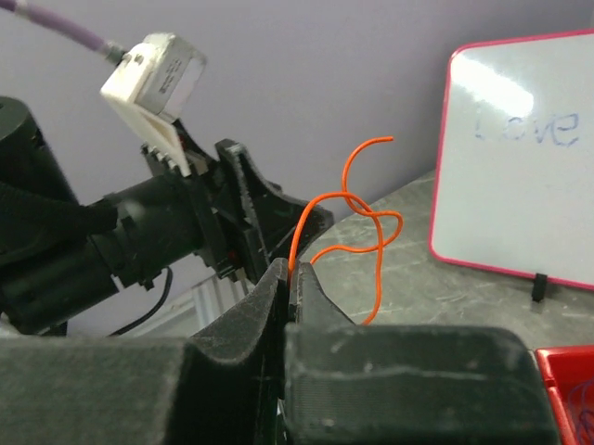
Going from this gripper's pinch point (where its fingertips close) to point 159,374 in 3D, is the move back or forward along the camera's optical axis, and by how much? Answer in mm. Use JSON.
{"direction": "back", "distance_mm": 117}

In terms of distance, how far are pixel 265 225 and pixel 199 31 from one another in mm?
310

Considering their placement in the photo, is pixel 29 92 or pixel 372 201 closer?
pixel 29 92

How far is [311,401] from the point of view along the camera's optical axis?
0.100ft

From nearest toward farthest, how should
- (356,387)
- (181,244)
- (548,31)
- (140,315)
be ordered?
(356,387)
(181,244)
(548,31)
(140,315)

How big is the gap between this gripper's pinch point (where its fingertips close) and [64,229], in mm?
125

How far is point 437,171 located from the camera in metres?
0.566

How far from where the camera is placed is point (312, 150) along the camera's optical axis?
615mm

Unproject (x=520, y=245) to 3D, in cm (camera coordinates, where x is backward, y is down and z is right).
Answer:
(-50.2, 2.9, 28.4)

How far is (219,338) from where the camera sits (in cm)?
7.7

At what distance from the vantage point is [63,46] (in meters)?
0.433

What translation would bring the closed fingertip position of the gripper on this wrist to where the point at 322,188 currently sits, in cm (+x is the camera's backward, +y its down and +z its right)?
(-51.8, -7.4, 4.3)

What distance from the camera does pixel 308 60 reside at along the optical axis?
0.526 metres

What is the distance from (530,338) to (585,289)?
3.73 inches

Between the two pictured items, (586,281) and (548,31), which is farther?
(548,31)

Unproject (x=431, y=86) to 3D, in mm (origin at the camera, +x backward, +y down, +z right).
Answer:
(-611, -209, 207)

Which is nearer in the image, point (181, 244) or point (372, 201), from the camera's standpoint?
point (181, 244)

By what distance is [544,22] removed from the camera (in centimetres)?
60.5

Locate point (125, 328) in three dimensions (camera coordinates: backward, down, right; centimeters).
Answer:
(-71.2, 18.6, -29.9)

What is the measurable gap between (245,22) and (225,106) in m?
0.105

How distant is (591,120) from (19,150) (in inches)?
21.40

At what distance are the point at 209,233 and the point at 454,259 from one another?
16.23 inches

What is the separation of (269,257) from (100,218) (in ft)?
0.340

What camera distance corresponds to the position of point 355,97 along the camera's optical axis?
0.581 meters

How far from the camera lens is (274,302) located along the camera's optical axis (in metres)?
0.104

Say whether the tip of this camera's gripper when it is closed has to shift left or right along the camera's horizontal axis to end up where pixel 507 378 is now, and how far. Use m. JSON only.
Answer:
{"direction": "right", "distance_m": 0.017}

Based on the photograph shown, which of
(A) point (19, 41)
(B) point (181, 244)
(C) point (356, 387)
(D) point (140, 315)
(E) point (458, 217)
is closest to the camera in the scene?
(C) point (356, 387)
